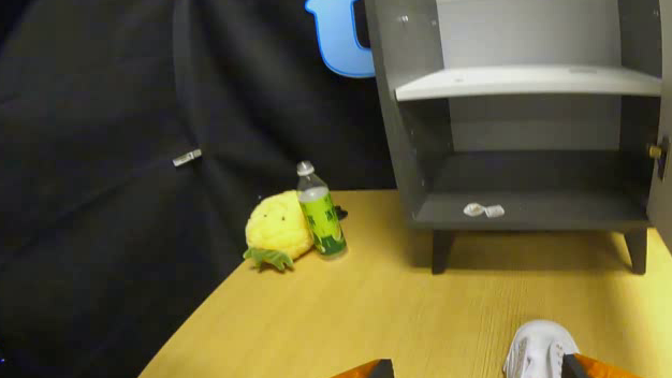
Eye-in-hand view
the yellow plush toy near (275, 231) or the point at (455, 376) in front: the point at (455, 376)
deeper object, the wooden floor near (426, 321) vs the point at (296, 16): the point at (296, 16)
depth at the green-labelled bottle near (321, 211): 0.667 meters
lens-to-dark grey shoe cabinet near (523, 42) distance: 0.533 meters
